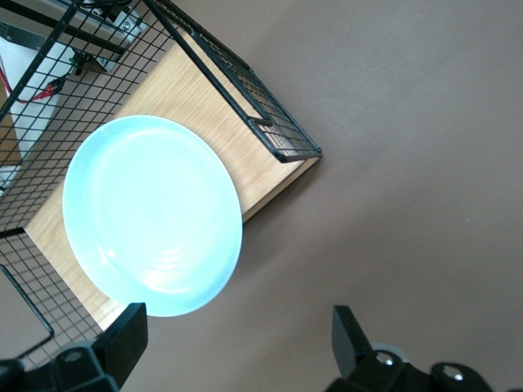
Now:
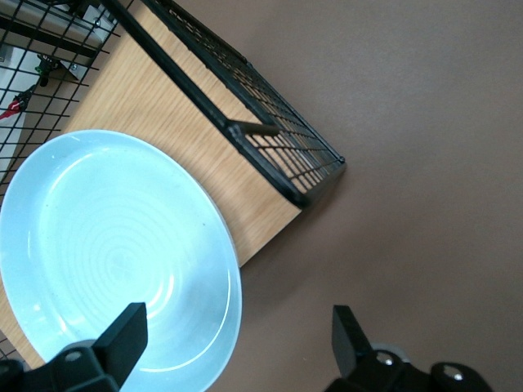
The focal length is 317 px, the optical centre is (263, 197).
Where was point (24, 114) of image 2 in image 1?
[57, 95]
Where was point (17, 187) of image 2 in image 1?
[81, 154]
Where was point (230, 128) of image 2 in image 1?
[248, 120]
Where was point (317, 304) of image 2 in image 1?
[294, 264]
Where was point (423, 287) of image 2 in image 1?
[375, 252]
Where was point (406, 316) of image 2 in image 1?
[362, 274]
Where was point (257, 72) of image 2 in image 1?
[257, 76]
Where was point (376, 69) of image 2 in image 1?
[349, 82]
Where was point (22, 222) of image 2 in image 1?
[81, 179]
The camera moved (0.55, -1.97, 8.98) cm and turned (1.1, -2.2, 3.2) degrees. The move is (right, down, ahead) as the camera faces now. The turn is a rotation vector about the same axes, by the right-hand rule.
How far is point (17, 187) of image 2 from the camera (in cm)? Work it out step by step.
In image 1: (81, 154)
Lens distortion: small
With the camera's turn undone = (81, 154) rotated by (-1.1, 2.2, -3.2) degrees = (95, 171)
Parallax in x = 95 - 17 = 78 px
Pixels from centre = 95 - 263 = -168 px
Depth = (focal length × move right - pixels from centre × move ahead) / parallax = (317 × 0.55 - (-168) × 8.98) / 78 = (174.35 - (-1508.64)) / 78 = 1682.99 / 78 = 21.6 cm
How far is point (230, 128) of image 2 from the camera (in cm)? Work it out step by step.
In image 1: (248, 120)
Lens distortion: small
With the camera's turn undone = (248, 120) rotated by (-1.1, 2.2, -3.2) degrees = (256, 127)
Parallax in x = 256 - 230 = 26 px
Pixels from centre = 256 - 263 = -7 px
Depth = (focal length × move right - pixels from centre × move ahead) / parallax = (317 × 0.55 - (-7) × 8.98) / 26 = (174.35 - (-62.86)) / 26 = 237.21 / 26 = 9.1 cm
